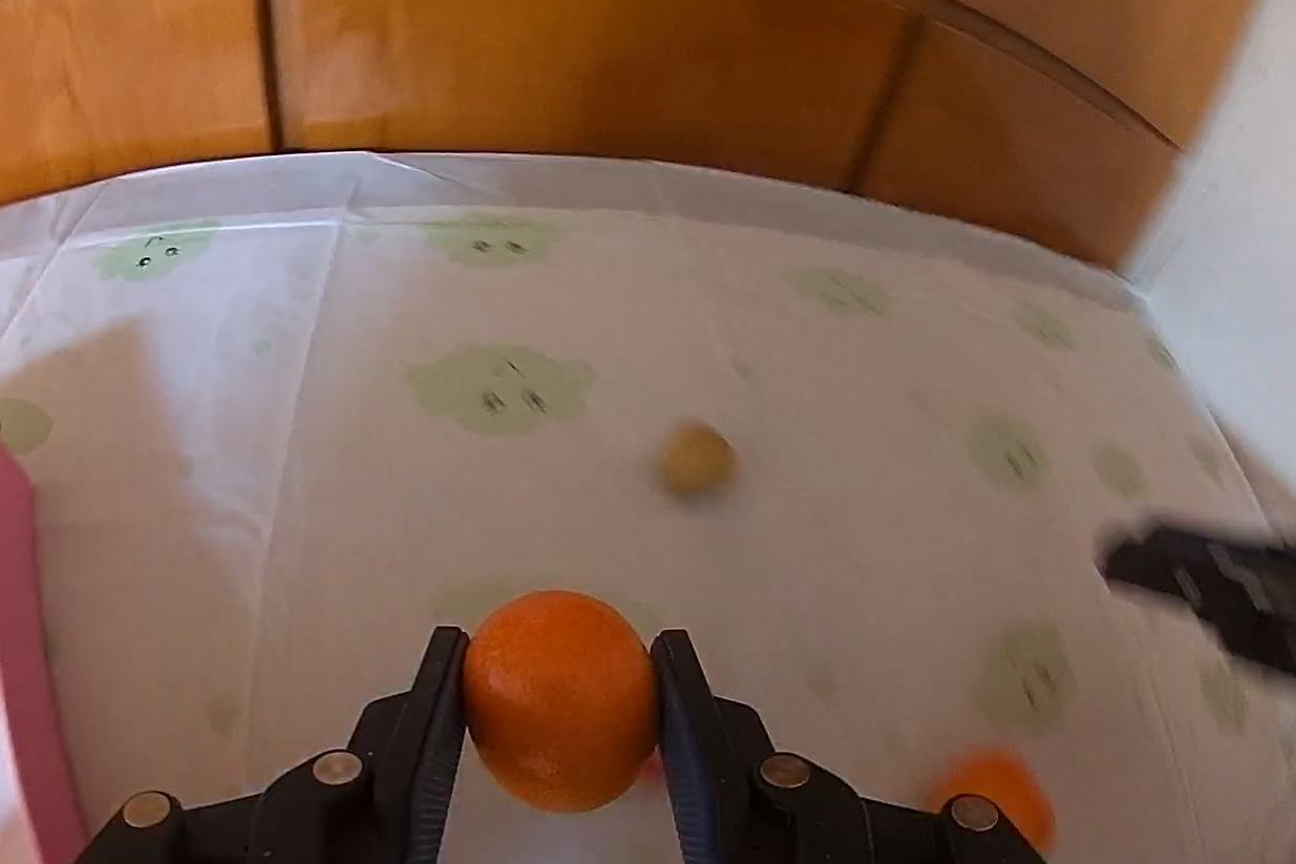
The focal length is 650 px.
Assuming they are the same real size, which would fill less of this camera's frame, the small tan fruit at column 699, row 461 or the round orange fruit at column 559, row 679? -> The small tan fruit.
Suppose the small tan fruit at column 699, row 461 and the round orange fruit at column 559, row 679 were shifted, keeping their distances from the camera, so it looked straight through both. Which would be at the back, the round orange fruit at column 559, row 679 or the small tan fruit at column 699, row 461? -> The small tan fruit.
Which side, left or right, should the arm veer to avoid clipping the cloud-print white counter cloth at column 309, row 409? -> Right.
